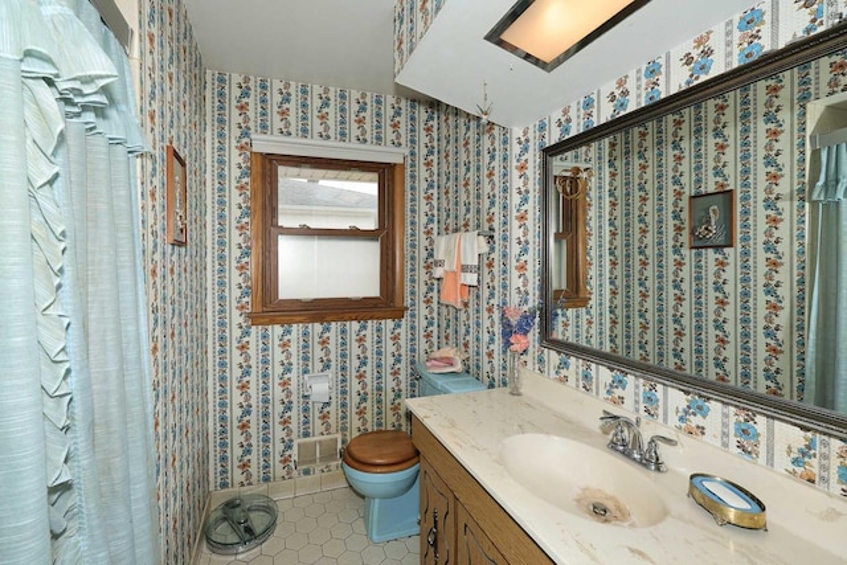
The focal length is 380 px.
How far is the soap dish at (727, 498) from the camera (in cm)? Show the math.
Endpoints: (688, 490), (766, 516)
Real size: about 18.4 cm
Apparent size = sqrt((766 - 688)^2 + (516 - 490)^2) = 82 px
Depth = focal length * real size / apparent size = 380 * 18.4 / 82 = 85.3 cm
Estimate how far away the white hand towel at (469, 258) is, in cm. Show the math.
Endpoints: (469, 231), (469, 285)
Real size: about 29.8 cm
Apparent size = 285 - 231 = 54 px
Depth = focal length * real size / apparent size = 380 * 29.8 / 54 = 209.7 cm
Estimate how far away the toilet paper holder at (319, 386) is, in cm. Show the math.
Endpoints: (318, 373), (318, 402)
Real size: about 18.8 cm
Apparent size = 402 - 373 = 29 px
Depth = focal length * real size / apparent size = 380 * 18.8 / 29 = 246.3 cm
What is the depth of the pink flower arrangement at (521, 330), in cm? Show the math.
Endpoints: (520, 308), (520, 354)
Real size: about 20.4 cm
Apparent size = 354 - 308 = 46 px
Depth = focal length * real size / apparent size = 380 * 20.4 / 46 = 168.5 cm
